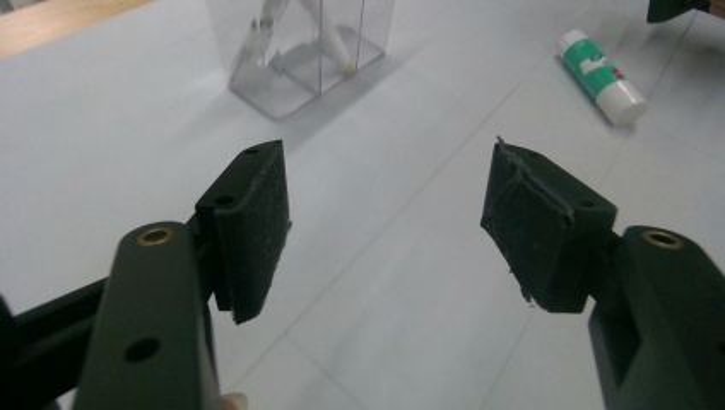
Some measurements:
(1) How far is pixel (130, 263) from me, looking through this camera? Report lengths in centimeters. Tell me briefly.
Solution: 6.9 centimeters from the camera.
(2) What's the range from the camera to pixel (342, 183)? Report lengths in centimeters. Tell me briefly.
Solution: Looks like 23.5 centimeters.
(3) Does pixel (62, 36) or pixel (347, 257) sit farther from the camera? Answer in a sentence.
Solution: Pixel (62, 36) is deeper.
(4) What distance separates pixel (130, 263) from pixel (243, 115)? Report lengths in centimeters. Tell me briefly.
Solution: Roughly 21.0 centimeters in a straight line.
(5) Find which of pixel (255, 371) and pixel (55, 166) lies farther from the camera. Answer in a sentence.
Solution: Pixel (55, 166) is farther.
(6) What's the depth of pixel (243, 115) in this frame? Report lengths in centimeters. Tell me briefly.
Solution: 26.2 centimeters.
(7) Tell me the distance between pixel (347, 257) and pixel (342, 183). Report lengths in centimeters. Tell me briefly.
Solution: Just about 5.1 centimeters.
